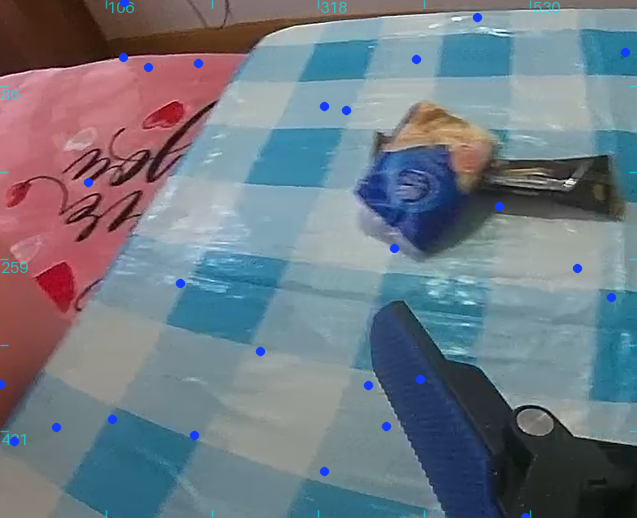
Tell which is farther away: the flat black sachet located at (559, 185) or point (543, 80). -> Point (543, 80)
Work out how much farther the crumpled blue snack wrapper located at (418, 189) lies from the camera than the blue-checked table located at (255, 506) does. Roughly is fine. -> 58 mm
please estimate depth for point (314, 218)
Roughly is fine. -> 324 mm
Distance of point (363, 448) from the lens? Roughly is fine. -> 232 mm
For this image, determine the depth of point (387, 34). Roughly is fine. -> 423 mm
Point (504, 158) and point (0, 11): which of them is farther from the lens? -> Point (0, 11)
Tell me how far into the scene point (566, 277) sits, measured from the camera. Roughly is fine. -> 252 mm
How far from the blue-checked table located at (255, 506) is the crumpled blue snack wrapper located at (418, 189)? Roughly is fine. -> 174 mm
